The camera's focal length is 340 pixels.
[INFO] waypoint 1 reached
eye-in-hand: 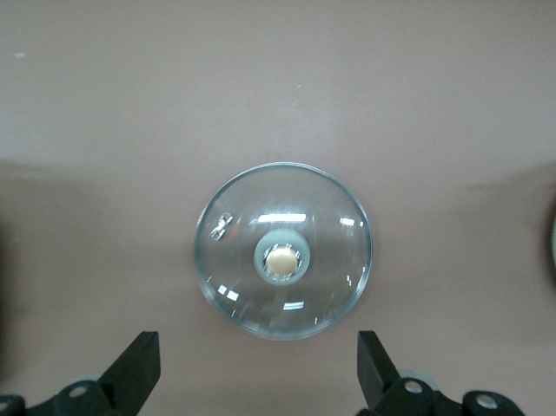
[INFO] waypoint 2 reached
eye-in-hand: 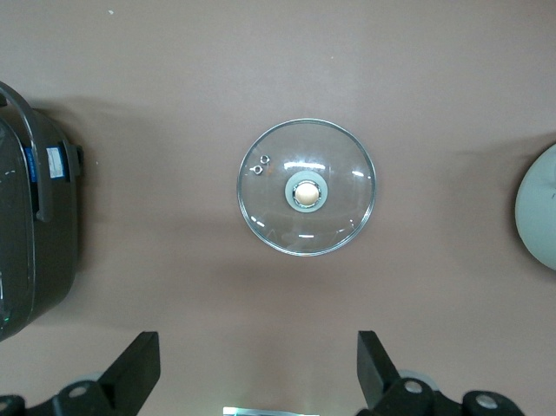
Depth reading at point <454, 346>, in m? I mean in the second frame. About 0.645 meters
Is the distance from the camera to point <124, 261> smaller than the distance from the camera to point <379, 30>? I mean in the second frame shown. Nope
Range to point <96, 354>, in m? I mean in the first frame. About 0.476 meters
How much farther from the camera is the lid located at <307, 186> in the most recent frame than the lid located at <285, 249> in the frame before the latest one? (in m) 0.125 meters
